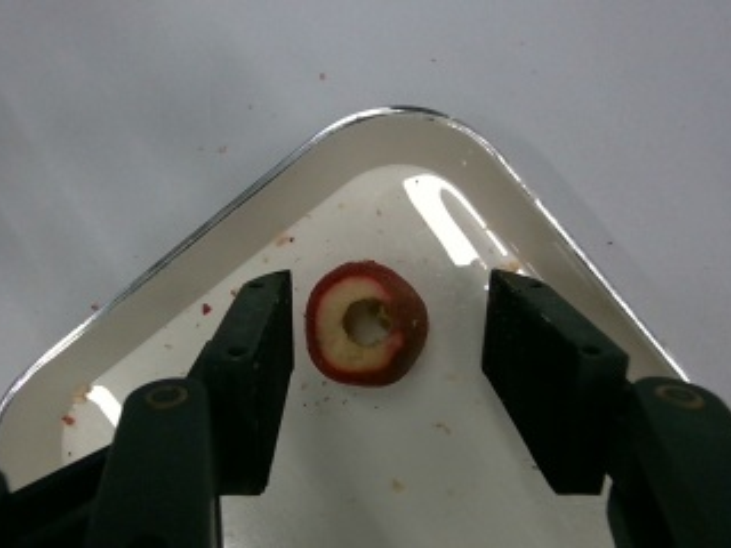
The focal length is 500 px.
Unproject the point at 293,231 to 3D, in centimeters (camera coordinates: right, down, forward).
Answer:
(-1.9, -1.1, 13.2)

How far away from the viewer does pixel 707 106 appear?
4.94 inches

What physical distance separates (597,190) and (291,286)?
0.266 ft

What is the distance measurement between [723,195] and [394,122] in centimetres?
8.2

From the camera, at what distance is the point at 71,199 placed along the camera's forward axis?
0.143 metres

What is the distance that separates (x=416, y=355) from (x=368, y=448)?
30 mm

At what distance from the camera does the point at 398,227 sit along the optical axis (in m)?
0.129

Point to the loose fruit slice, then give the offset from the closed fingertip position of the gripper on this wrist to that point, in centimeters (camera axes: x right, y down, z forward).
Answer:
(368,323), offset (-0.4, 0.3, 0.0)

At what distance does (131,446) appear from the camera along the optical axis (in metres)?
0.056

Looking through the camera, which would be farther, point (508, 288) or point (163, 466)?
point (508, 288)

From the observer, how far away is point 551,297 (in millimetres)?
87

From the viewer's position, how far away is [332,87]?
137 millimetres

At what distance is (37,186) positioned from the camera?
0.473 ft

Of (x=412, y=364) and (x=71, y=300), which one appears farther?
(x=71, y=300)

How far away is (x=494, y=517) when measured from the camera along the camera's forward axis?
4.75 inches

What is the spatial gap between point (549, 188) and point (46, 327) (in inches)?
5.73

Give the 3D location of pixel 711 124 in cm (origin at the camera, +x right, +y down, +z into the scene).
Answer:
(8.5, -3.7, 12.5)
